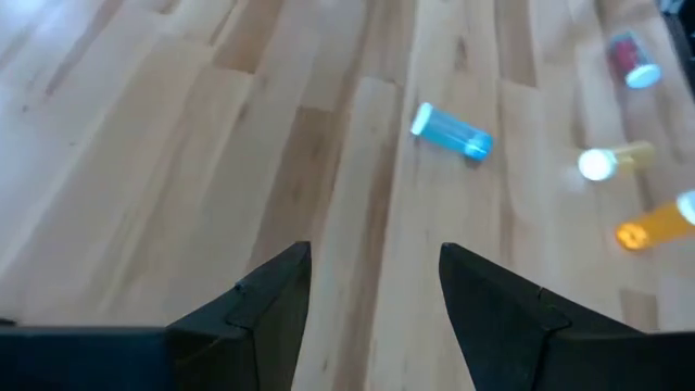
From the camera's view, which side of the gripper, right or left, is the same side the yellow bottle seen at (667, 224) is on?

right

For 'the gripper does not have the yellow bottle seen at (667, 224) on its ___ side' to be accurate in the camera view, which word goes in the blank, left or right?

left

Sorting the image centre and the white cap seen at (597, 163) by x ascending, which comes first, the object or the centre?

the centre

